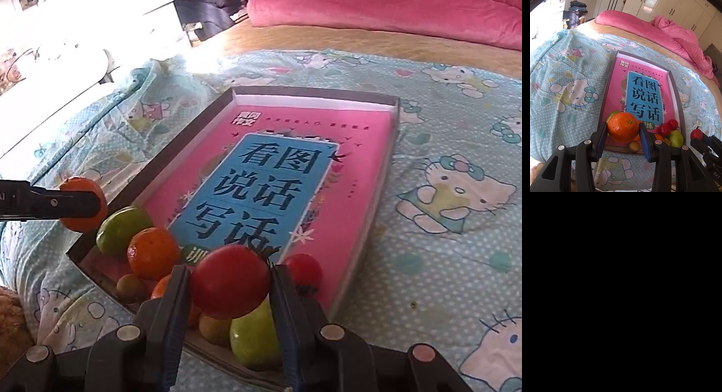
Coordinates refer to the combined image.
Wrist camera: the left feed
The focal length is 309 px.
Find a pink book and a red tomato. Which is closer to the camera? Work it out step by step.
Pink book: pixel (285, 184), depth ≈ 27.8 cm
Red tomato: pixel (229, 281), depth ≈ 10.9 cm
Comparison: 10.9 < 27.8
Answer: red tomato
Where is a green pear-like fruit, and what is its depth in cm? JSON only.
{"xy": [254, 338], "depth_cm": 14.9}
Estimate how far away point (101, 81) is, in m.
1.223
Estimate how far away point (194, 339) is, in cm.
18.3
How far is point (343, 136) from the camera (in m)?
0.305
